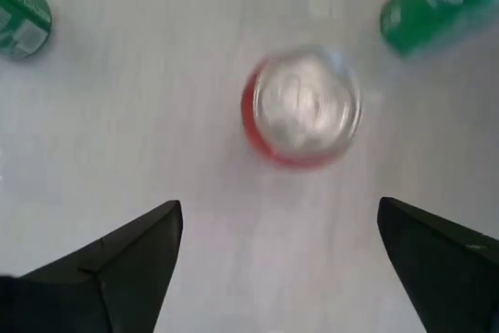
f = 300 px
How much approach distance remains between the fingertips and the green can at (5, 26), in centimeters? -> 13.4 cm.
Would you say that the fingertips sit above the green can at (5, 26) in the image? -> No.
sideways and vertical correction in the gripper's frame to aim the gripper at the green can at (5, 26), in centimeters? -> 18.7 cm to the left / 7.5 cm up.
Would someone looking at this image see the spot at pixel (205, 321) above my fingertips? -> No.
